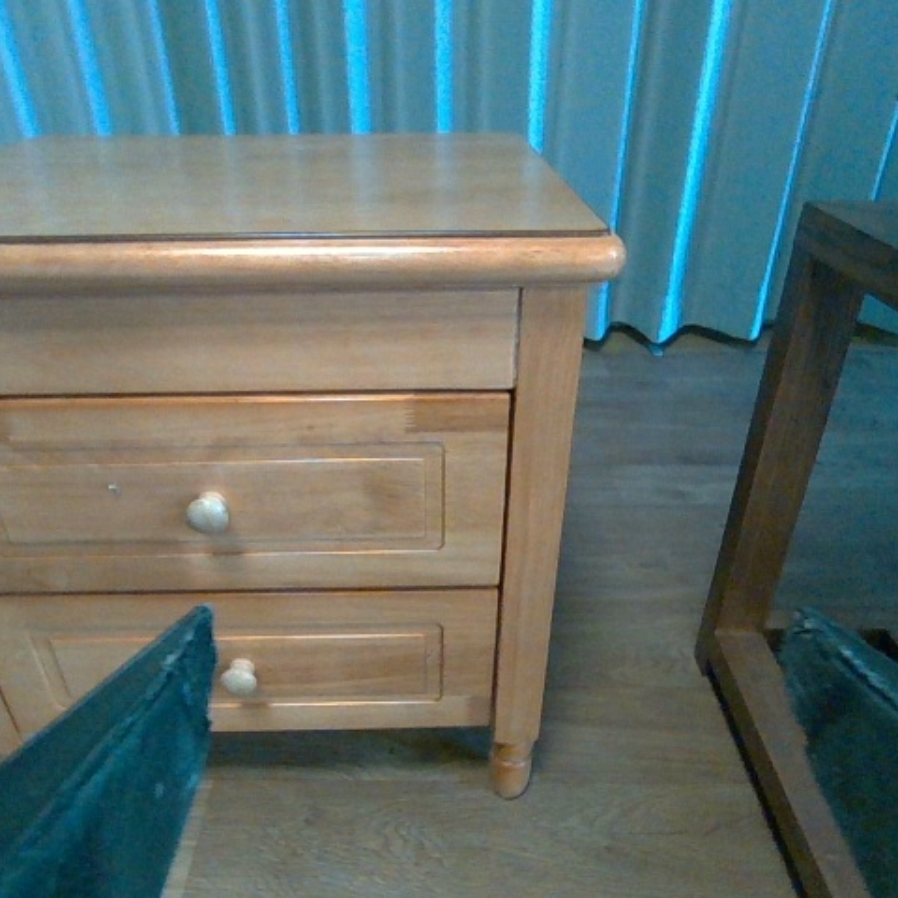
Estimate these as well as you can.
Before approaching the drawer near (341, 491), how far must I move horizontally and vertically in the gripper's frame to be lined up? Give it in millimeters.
In the tool frame, pointing the fingers straight at the drawer near (341, 491) calls for a shift of 61 mm to the left and 184 mm down.

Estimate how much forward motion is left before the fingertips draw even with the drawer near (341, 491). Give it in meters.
Roughly 0.320 m ahead of the tips.

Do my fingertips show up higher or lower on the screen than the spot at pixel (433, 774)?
In the photo, the fingertips appear higher than the spot at pixel (433, 774).

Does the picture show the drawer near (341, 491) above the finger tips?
Yes.

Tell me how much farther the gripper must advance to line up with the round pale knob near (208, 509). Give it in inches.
11.9 in along the approach axis.

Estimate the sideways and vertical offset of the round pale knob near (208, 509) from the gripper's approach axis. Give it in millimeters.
Move the gripper 141 mm to the left and 186 mm down.

